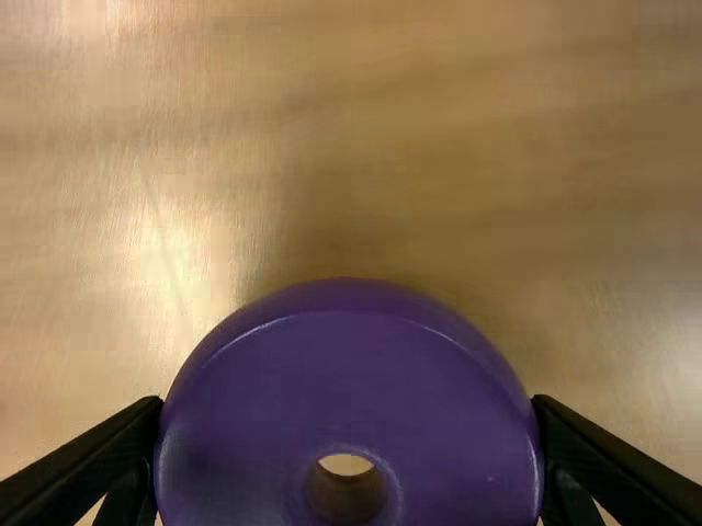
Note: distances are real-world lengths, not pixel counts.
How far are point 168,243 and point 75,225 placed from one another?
0.026 metres

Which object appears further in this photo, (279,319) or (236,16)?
(236,16)

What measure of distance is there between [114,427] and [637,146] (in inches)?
5.00

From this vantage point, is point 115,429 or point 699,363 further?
point 699,363

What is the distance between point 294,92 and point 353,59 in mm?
16

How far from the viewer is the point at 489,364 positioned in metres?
0.076

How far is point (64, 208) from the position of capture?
4.44 inches

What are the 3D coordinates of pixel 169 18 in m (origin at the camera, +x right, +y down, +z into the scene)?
(-0.041, -0.058, 0.098)

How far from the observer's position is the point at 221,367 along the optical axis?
7.4 centimetres

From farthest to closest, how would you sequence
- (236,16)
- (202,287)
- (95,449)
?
(202,287)
(236,16)
(95,449)

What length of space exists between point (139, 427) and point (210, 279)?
0.048 meters

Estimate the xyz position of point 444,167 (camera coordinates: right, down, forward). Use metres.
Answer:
(0.025, -0.024, 0.105)

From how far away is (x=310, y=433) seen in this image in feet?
0.247

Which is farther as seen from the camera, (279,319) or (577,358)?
(577,358)

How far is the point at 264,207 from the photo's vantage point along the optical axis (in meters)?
0.110

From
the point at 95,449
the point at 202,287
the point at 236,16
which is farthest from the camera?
the point at 202,287

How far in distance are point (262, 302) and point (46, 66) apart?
0.272ft

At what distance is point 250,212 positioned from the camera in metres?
0.111

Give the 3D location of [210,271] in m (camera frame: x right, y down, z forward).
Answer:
(-0.036, 0.002, 0.116)

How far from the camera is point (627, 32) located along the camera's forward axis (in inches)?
3.72

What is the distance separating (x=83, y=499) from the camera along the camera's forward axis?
5.5 centimetres

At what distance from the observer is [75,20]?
3.90 inches

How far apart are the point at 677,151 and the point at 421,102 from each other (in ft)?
0.206
